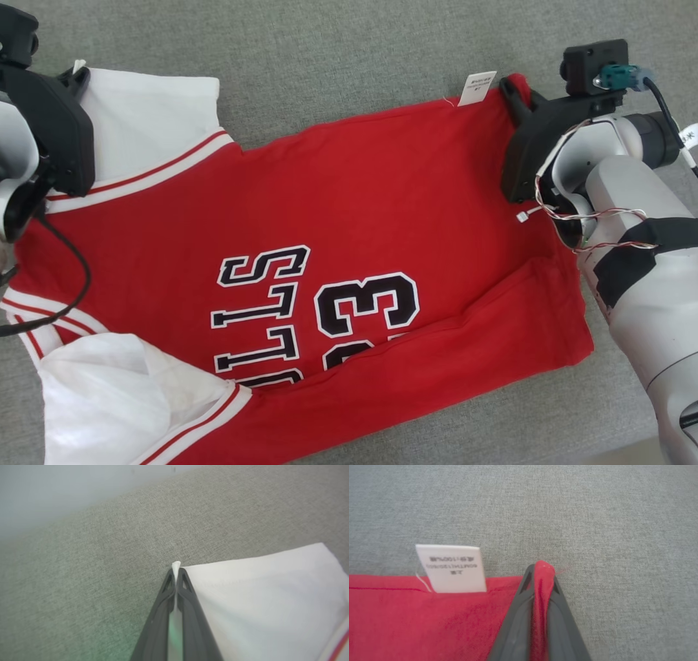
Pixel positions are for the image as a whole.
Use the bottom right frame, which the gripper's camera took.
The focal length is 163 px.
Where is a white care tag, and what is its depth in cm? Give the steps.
Pixel: (451, 568)
Edges: (424, 568), (483, 568)
Size in pixels = 483 - 424 = 59 px
True size: about 2.7 cm
Depth = focal length * true size / size in pixels = 163 * 2.7 / 59 = 7.5 cm
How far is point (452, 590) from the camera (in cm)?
9.0
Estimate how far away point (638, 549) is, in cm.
11.6
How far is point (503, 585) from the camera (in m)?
0.10
